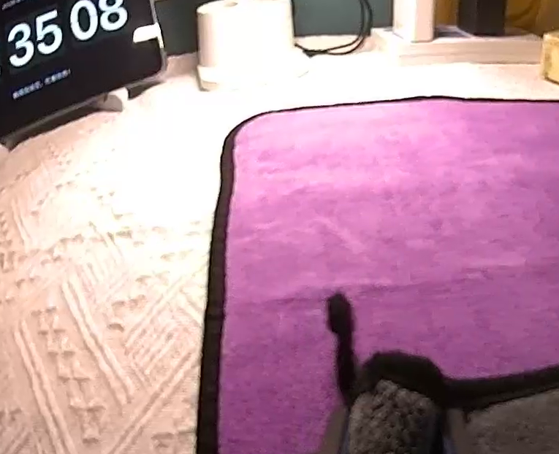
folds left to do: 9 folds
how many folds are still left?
there are 9 folds left to do.
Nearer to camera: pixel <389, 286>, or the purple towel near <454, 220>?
pixel <389, 286>
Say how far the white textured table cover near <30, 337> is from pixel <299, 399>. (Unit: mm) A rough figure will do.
136 millimetres
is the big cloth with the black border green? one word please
purple
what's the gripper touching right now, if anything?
it's got hold of a dark-edged, grey piece of the cloth at the bottom.
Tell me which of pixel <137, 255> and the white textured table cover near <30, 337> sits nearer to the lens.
the white textured table cover near <30, 337>
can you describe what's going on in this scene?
a purple cloth with a dark edge is spread out on a table with a cream, textured cover. a screen showing large white digits stands at the upper left, with a white rounded object and a dark cable near the back. the gripper is at the bottom, by a dark-edged grey piece of cloth.
